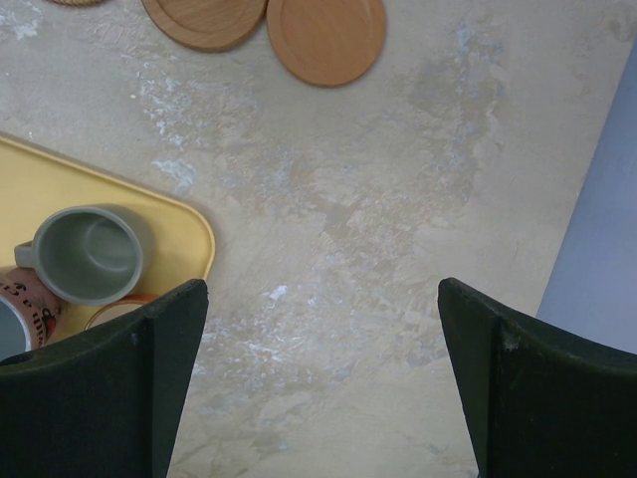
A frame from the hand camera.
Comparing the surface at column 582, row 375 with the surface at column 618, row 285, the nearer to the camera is the surface at column 582, row 375.
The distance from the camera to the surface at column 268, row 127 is 30.5 centimeters.
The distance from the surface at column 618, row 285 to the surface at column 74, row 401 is 40.9 centimeters.
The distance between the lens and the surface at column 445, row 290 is 14.2 centimeters.
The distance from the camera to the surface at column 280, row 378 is 34.7 centimeters.
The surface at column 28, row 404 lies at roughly 6.0 centimeters from the camera.
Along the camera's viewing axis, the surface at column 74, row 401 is 7.1 centimeters out.
